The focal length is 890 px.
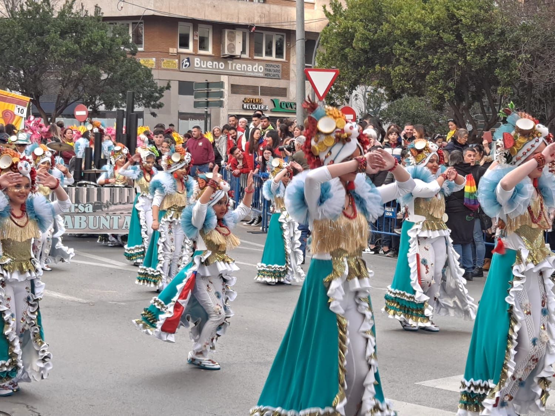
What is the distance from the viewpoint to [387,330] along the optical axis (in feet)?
31.8

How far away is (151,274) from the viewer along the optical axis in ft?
39.7

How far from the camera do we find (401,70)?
29293 millimetres

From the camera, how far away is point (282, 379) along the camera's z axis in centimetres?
543

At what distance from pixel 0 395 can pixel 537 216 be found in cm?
426

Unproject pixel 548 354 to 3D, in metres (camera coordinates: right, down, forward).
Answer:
(1.81, 0.98, 5.93)

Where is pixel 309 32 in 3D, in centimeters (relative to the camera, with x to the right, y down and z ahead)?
(177, -985, 5007)

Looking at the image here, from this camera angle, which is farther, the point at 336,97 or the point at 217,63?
the point at 217,63

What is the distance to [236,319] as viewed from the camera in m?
10.2

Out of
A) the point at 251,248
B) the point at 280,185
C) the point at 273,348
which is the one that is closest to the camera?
the point at 273,348

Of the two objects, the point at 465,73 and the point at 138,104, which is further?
the point at 138,104

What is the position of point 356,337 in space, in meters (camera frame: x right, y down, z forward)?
(0.48, 0.78, 5.40)

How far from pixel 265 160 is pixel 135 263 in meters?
5.49

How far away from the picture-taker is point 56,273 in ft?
44.3

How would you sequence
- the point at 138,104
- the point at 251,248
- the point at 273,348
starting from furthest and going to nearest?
the point at 138,104, the point at 251,248, the point at 273,348

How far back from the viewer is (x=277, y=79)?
5063 centimetres

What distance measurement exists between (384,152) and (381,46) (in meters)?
26.9

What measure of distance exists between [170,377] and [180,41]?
42.1m

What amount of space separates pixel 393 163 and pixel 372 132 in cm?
91

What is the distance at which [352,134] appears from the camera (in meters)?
5.48

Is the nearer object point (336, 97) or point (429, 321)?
point (429, 321)

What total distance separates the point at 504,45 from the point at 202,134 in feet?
34.4

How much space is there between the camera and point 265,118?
2127cm
